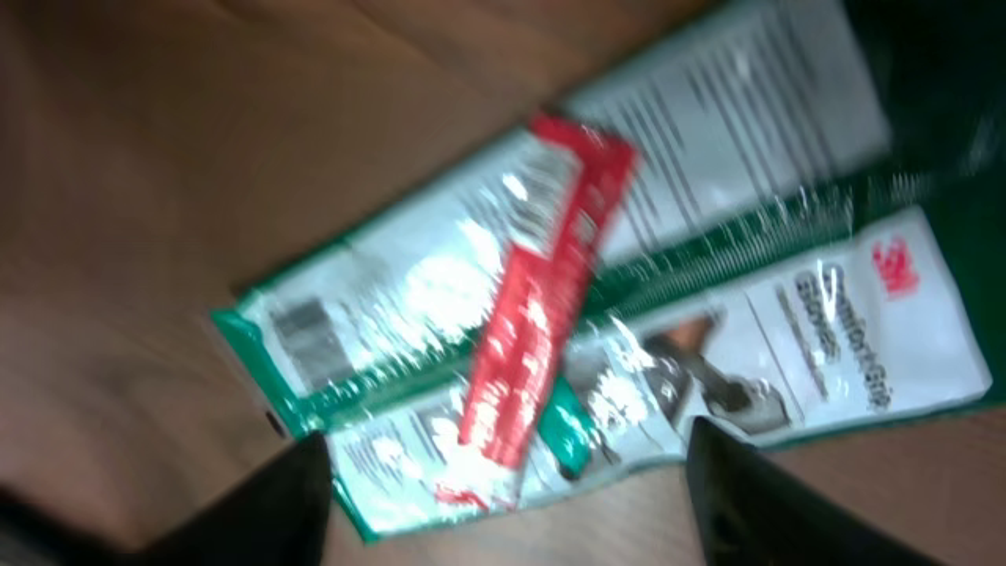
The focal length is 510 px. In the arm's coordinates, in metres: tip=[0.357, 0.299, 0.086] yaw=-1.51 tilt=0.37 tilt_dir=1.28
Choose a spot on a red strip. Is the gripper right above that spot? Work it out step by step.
Red strip: at (535, 315)
Where the gripper would land: (589, 309)
Error right in the image ≈ -0.018 m
Error up in the image ≈ -0.003 m
Image right, in the arm's axes = (cos(yaw), sin(yaw)) = (cos(-1.51), sin(-1.51)) = (0.061, -0.998)
Image up, in the arm's axes = (-sin(yaw), cos(yaw)) = (0.998, 0.061)
Move = error right * image right + error up * image up = -0.018 * (0.061, -0.998) + (-0.003) * (0.998, 0.061) = (-0.004, 0.018) m
Goal = tip + move = (0.357, 0.299) + (-0.004, 0.018) = (0.353, 0.317) m
Distance to move = sqrt((-0.004)^2 + 0.018^2) = 0.018 m
Lined up (within 0.02 m)? 0.018 < 0.02, so yes
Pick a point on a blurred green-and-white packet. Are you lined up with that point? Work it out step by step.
Blurred green-and-white packet: at (755, 315)
Where the gripper would land: (589, 309)
Error right in the image ≈ 0.051 m
Error up in the image ≈ 0.005 m
Image right, in the arm's axes = (cos(yaw), sin(yaw)) = (cos(-1.51), sin(-1.51)) = (0.061, -0.998)
Image up, in the arm's axes = (-sin(yaw), cos(yaw)) = (0.998, 0.061)
Move = error right * image right + error up * image up = 0.051 * (0.061, -0.998) + 0.005 * (0.998, 0.061) = (0.008, -0.051) m
Goal = tip + move = (0.357, 0.299) + (0.008, -0.051) = (0.365, 0.248) m
Distance to move = sqrt(0.008^2 + (-0.051)^2) = 0.052 m
Lined up (within 0.02 m)? 0.052 >= 0.02, so no
